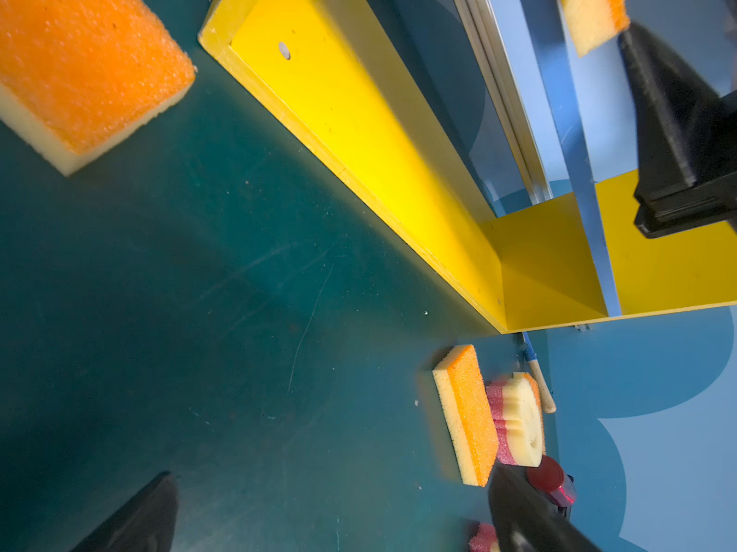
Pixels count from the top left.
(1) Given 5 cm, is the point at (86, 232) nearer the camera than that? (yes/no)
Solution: No
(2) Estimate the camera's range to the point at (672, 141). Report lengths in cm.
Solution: About 17.4 cm.
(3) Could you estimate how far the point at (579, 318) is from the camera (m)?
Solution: The point at (579, 318) sits about 0.457 m away.
